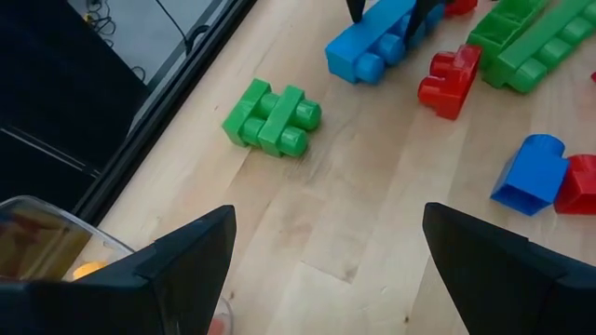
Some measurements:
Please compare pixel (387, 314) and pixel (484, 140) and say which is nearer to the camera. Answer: pixel (387, 314)
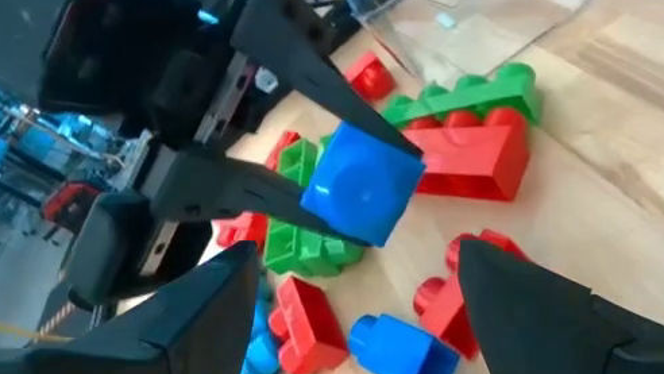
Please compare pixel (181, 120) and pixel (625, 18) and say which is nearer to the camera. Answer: pixel (181, 120)
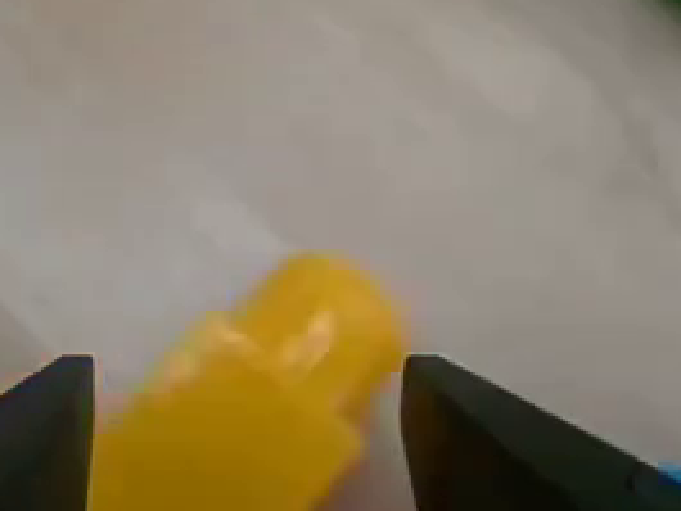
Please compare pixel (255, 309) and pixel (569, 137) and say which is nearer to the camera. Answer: pixel (255, 309)
